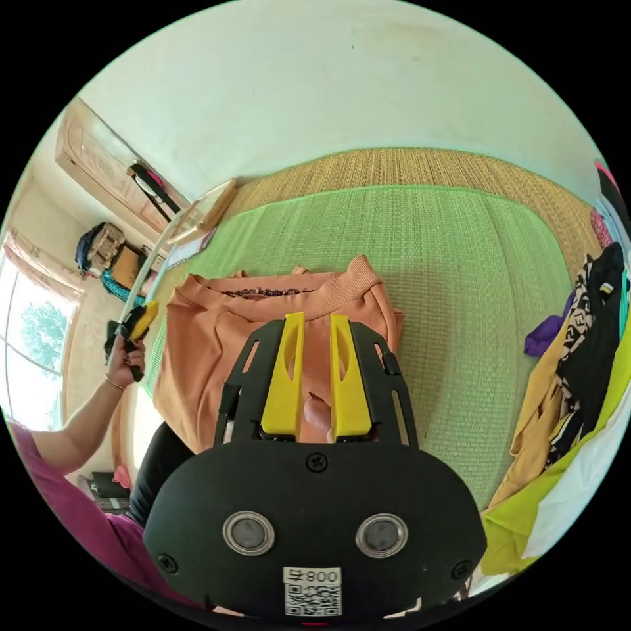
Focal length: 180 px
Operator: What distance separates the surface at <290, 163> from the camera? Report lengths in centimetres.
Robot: 64.9
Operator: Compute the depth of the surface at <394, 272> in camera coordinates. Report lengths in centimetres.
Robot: 33.0
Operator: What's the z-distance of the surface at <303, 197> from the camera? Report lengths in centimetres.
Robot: 52.1
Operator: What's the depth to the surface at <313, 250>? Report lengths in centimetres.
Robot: 42.4
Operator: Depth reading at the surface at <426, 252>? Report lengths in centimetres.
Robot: 31.8
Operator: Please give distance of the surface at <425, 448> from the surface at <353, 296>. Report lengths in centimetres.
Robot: 26.4
